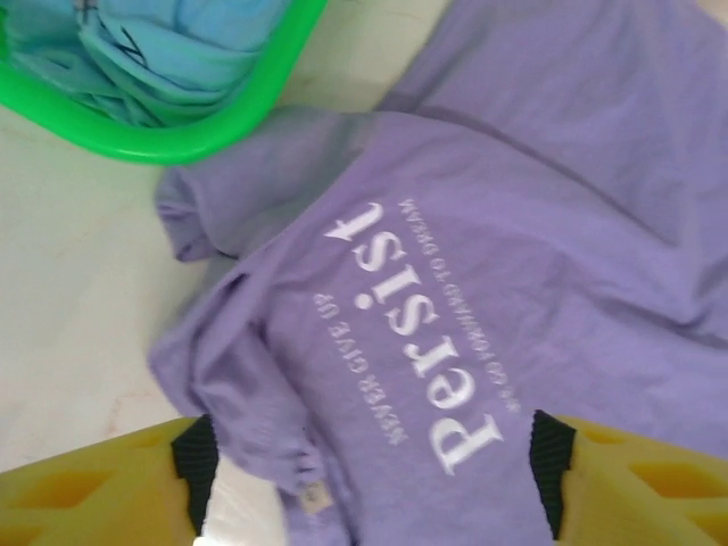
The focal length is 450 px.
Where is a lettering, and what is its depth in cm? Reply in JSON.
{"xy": [461, 441], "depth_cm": 31.5}
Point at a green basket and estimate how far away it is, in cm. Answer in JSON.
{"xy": [147, 142], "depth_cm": 19.7}
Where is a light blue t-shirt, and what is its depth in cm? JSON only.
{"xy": [172, 46], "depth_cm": 23.9}
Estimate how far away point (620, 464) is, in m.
0.068
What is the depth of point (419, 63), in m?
0.329
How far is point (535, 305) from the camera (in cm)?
33.5
